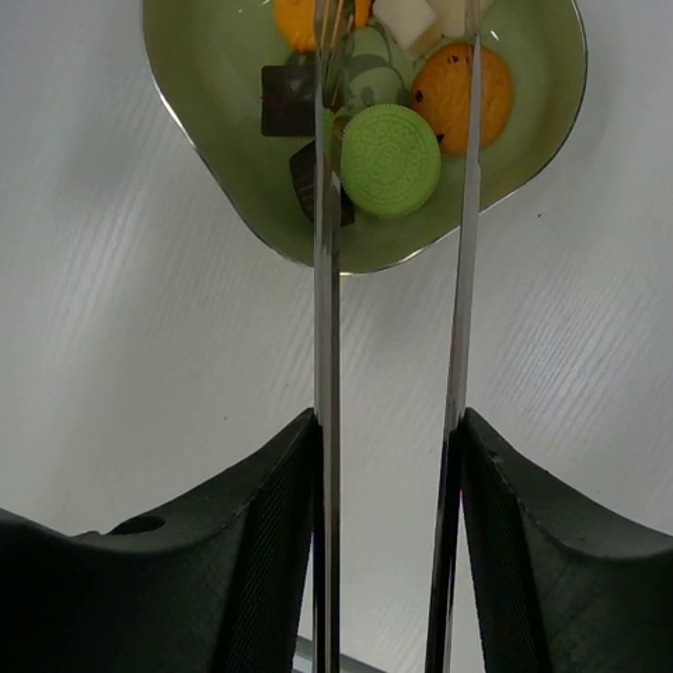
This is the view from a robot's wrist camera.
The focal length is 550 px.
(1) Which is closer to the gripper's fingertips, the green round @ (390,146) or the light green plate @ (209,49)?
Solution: the green round
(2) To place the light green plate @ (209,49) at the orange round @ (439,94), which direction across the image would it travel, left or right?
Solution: right
